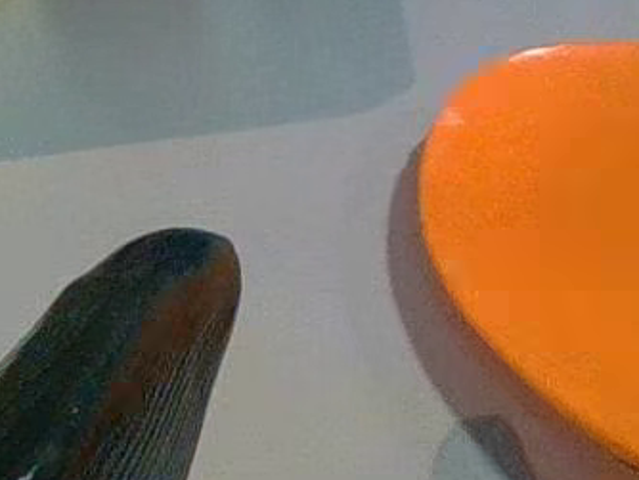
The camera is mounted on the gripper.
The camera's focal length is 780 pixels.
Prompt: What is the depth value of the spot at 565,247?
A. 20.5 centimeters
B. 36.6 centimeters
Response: A. 20.5 centimeters

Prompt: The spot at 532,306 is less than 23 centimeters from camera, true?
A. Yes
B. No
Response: A. Yes

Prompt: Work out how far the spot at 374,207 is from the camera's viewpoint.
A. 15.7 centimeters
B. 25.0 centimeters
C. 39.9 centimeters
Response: B. 25.0 centimeters

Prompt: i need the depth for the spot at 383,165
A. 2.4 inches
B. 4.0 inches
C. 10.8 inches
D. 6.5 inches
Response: C. 10.8 inches

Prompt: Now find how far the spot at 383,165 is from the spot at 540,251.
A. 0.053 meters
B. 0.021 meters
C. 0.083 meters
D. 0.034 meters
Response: C. 0.083 meters

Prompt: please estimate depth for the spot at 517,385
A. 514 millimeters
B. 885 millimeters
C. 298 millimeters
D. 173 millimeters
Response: D. 173 millimeters

